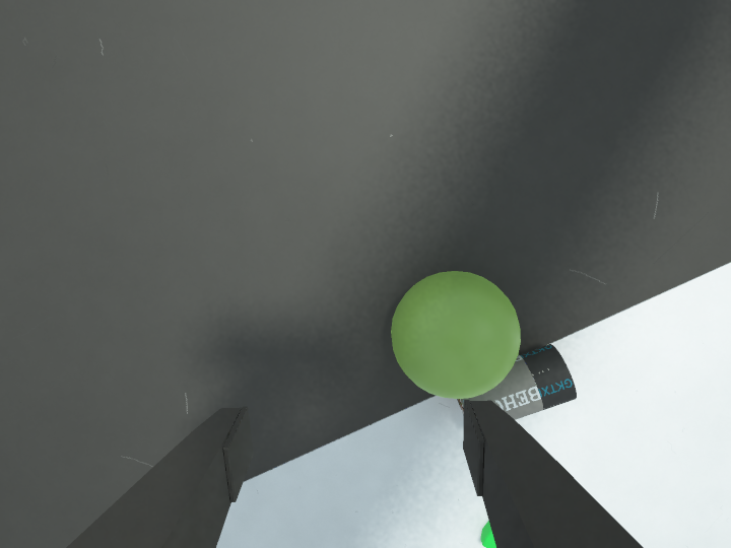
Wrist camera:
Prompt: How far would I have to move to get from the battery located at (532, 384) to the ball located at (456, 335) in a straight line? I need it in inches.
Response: ~2.8 inches

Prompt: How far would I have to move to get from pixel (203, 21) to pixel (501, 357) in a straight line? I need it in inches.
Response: ~8.9 inches

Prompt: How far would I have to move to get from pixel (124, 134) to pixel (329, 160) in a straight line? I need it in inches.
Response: ~4.4 inches

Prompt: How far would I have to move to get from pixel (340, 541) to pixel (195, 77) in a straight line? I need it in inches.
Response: ~11.9 inches

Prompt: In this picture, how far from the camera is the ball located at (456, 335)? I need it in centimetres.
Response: ~22.1 centimetres

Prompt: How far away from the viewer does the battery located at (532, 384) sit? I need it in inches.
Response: ~10.3 inches

